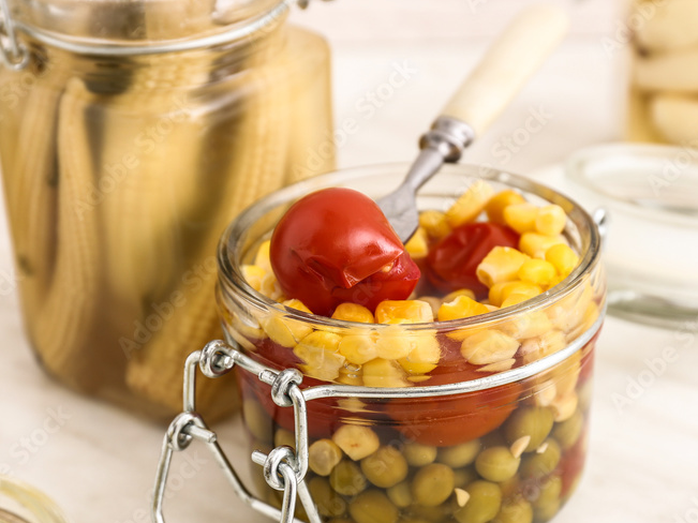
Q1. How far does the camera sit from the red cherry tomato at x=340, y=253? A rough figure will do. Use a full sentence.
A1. From where the picture was taken, the red cherry tomato at x=340, y=253 is about 35 centimeters away.

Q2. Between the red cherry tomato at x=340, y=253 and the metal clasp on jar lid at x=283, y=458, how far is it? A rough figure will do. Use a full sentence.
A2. Measured point to point, the metal clasp on jar lid at x=283, y=458 and the red cherry tomato at x=340, y=253 are 5 centimeters apart.

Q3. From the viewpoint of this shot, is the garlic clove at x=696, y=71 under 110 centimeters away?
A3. yep

